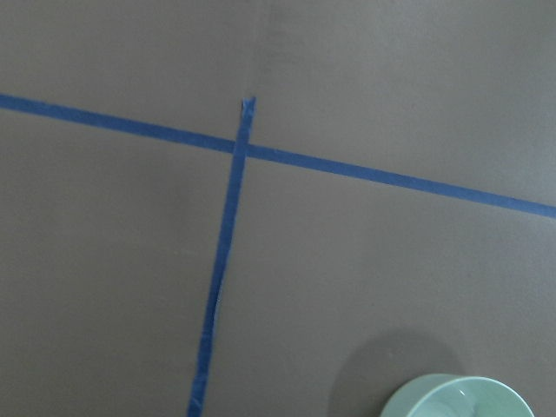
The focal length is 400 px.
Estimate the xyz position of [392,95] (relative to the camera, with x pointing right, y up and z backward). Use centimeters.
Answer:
(9.2, 9.4, -32.8)

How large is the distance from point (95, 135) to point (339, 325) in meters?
0.219

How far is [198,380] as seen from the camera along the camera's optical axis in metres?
0.275

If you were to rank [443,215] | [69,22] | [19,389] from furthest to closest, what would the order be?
1. [443,215]
2. [69,22]
3. [19,389]

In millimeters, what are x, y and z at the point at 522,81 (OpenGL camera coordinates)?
(217, 115, -357)

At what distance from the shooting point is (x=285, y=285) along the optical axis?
0.967 ft

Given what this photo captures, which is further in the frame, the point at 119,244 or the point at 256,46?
the point at 256,46

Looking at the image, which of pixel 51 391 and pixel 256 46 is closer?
pixel 51 391

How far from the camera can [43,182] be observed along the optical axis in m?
0.265

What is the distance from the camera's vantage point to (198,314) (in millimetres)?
280

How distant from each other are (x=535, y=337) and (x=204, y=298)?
0.277 meters

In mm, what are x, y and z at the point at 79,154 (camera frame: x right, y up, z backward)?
(-134, 38, -272)

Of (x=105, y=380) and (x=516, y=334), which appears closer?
(x=105, y=380)

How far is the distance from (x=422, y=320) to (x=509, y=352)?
84 millimetres

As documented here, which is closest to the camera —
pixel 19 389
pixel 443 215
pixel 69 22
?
pixel 19 389

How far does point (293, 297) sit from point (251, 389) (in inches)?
2.74

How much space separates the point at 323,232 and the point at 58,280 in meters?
0.184

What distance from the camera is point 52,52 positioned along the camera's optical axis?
0.898 ft

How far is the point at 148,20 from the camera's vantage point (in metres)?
0.290

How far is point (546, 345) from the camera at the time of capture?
1.112 feet

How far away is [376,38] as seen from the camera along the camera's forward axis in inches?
12.98

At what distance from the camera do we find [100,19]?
28.3 centimetres

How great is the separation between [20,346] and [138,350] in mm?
72
